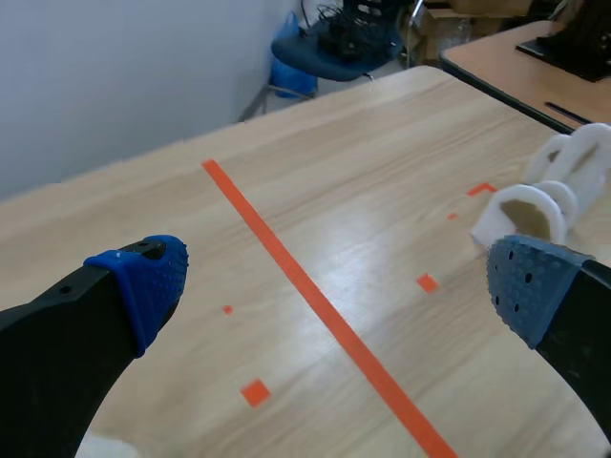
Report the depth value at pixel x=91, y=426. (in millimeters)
It's 311 mm away.
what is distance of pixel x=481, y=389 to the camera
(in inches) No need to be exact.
Depth: 14 in.
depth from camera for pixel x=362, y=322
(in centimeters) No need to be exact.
Depth: 39 cm.
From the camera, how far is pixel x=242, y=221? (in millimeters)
About 469 mm from the camera.
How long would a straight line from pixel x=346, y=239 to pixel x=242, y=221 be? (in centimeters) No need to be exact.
Roughly 13 cm.
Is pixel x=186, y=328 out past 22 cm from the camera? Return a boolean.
true
